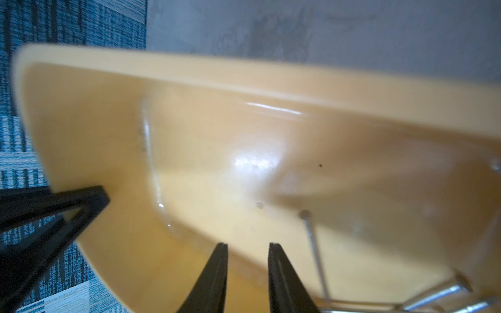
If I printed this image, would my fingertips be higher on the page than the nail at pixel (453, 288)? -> Yes
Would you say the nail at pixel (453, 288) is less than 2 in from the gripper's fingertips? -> No
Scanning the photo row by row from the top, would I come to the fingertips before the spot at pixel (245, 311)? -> Yes
